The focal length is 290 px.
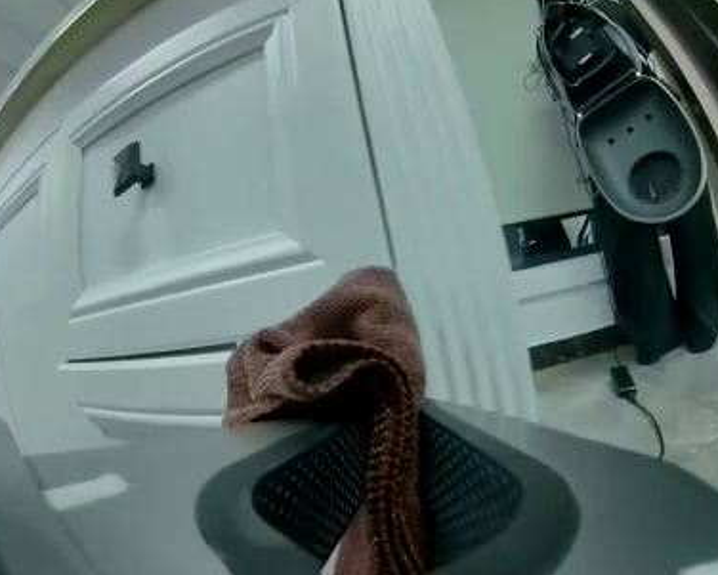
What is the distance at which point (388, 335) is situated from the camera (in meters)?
0.104

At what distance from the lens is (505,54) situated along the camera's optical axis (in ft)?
3.625

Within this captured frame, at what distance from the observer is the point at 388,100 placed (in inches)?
4.96

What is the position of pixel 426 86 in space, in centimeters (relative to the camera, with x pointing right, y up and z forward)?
(3.1, 10.0, 12.1)

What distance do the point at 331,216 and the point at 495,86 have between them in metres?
1.544

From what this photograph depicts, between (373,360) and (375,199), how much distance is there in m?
0.074

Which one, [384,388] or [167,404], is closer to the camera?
[384,388]

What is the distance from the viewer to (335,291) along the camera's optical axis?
111mm

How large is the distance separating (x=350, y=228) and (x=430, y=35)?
0.116 meters

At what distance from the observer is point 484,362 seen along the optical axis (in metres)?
0.121

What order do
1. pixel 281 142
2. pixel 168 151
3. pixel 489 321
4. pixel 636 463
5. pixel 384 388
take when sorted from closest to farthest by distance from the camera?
pixel 636 463 < pixel 384 388 < pixel 489 321 < pixel 281 142 < pixel 168 151

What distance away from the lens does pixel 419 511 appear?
0.096 metres

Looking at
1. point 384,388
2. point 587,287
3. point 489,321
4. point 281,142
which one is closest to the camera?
point 384,388

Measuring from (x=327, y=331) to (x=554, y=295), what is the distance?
1200mm

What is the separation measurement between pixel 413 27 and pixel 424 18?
0.033 feet

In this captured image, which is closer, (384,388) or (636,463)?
(636,463)

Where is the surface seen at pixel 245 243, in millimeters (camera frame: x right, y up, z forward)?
(-61, 23, 151)

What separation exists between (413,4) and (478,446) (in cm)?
21.3

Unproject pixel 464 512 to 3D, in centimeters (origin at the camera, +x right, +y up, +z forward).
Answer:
(2.9, -6.9, 7.2)

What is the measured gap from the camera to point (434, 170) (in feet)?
0.402

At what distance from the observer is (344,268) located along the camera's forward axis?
0.134 m

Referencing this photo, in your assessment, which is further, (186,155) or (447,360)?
(186,155)

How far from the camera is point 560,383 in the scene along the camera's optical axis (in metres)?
0.901
